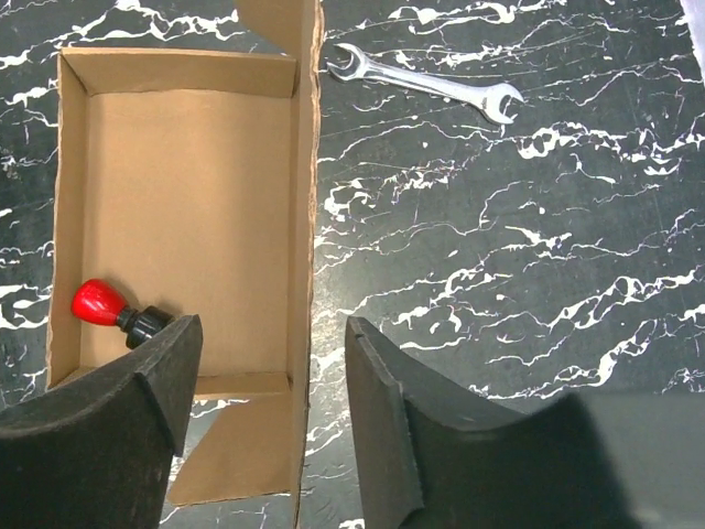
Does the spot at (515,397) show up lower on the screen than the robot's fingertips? Yes.
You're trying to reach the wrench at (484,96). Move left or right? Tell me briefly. I'm going with right.
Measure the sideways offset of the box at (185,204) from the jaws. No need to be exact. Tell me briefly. 8 cm to the left, roughly.
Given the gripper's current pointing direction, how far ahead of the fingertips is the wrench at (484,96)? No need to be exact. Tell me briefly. Looks like 32 cm.
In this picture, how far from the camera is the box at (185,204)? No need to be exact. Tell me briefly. That's 42 cm.
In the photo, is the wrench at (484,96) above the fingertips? Yes.
